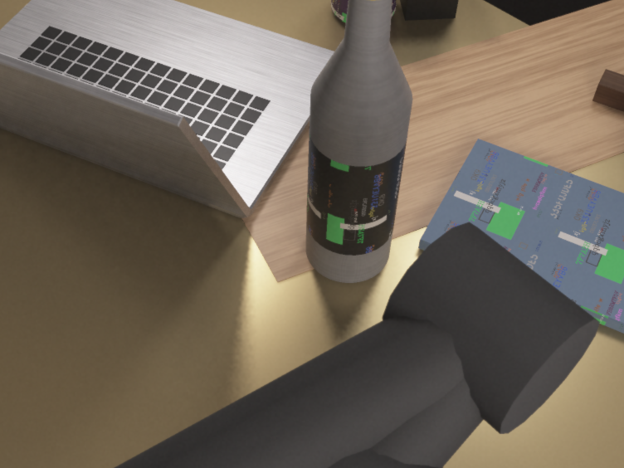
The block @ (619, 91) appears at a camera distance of 0.936m.
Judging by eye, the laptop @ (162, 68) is 0.955m from the camera.
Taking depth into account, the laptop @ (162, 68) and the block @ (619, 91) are 0.467m apart.
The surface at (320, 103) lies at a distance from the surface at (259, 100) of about 0.269m.
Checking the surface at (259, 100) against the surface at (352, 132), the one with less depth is the surface at (352, 132).
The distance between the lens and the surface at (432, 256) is 0.492m.
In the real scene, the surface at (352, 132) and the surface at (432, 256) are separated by 0.195m, point to point.
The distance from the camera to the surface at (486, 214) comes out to 0.845m.
